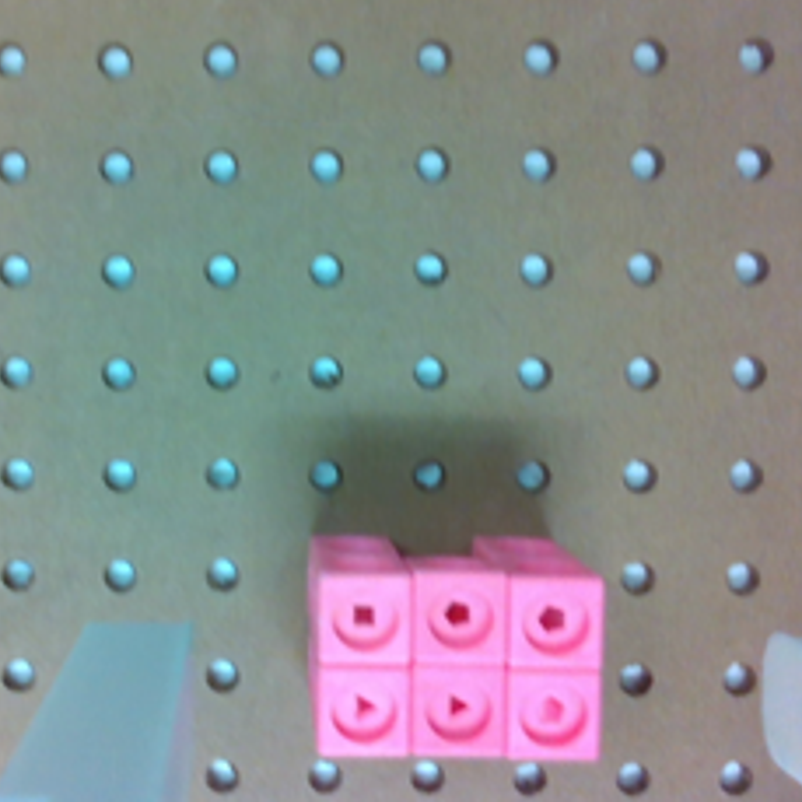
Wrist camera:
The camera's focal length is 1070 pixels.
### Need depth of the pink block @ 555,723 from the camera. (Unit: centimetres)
Around 22.5 cm.

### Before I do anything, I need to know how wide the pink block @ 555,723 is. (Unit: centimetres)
1.8 cm, roughly.

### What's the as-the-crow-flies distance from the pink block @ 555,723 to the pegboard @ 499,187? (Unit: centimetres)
Somewhere around 12.2 cm.

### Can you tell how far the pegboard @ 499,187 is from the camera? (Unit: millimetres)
It's about 257 mm away.

